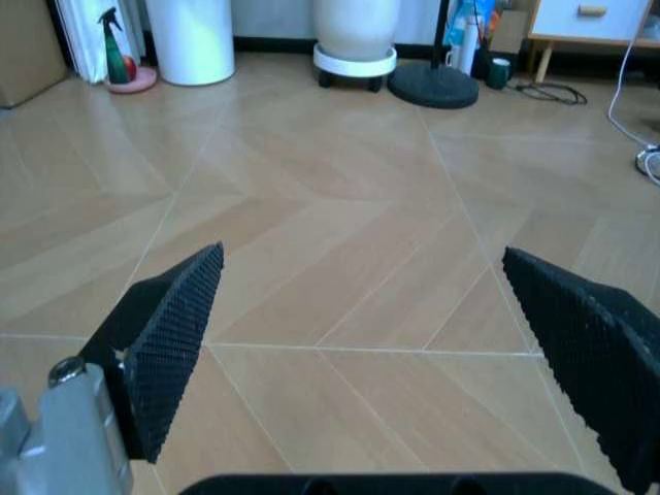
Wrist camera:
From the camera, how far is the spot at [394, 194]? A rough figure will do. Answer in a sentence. It's roughly 959 mm from the lens.
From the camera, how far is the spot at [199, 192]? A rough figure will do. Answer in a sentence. It's roughly 935 mm from the lens.
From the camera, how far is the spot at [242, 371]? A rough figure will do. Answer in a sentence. It's roughly 574 mm from the lens.
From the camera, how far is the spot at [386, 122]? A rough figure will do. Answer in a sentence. It's roughly 1304 mm from the lens.
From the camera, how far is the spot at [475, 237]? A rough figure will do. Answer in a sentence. It's roughly 842 mm from the lens.
